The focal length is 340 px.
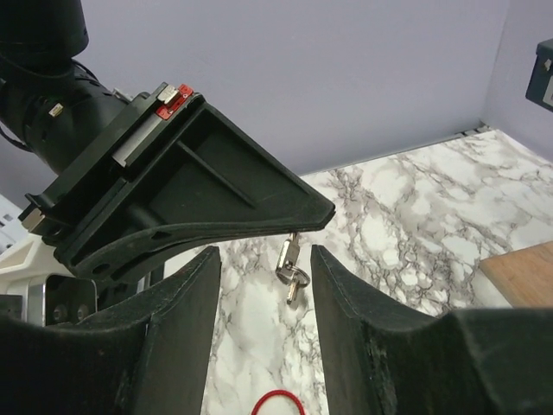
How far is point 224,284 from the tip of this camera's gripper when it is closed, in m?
0.391

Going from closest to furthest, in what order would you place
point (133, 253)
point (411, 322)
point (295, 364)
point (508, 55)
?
point (411, 322) → point (133, 253) → point (295, 364) → point (508, 55)

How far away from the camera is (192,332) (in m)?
0.100

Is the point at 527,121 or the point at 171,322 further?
the point at 527,121

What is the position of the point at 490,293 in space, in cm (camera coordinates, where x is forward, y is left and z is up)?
(43.7, -27.6, -11.0)

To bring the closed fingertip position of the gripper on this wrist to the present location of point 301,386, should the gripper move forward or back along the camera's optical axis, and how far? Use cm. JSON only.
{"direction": "forward", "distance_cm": 24.1}

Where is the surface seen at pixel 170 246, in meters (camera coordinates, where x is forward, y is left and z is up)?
(0.175, 0.056, -0.019)

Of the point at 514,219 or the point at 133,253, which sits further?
the point at 514,219

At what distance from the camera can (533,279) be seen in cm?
42.8

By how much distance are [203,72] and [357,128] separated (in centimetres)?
32.8

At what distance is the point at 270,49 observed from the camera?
576 mm

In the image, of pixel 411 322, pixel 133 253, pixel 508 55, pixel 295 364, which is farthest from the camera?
pixel 508 55

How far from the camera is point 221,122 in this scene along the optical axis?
0.163 metres

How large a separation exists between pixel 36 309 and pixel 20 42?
5.02 inches

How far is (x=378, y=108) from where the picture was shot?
2.268 ft

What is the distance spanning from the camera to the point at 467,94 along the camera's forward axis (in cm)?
71.9

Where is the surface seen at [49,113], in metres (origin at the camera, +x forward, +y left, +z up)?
(0.173, 0.118, 0.049)

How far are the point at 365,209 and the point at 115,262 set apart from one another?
1.605 feet

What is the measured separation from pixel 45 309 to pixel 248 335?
12.39 inches

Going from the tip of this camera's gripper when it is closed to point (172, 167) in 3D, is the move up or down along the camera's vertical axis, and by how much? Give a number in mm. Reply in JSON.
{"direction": "up", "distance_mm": 40}

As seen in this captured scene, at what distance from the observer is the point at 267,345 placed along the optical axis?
0.434 m

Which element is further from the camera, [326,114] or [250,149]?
[326,114]

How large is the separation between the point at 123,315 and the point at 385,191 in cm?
59.1

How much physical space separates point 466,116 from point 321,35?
0.396 meters

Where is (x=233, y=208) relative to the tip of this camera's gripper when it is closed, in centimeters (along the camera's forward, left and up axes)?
(1.2, 1.5, 2.0)

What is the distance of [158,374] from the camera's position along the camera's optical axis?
73 millimetres

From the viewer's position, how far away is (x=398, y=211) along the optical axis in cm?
57.5
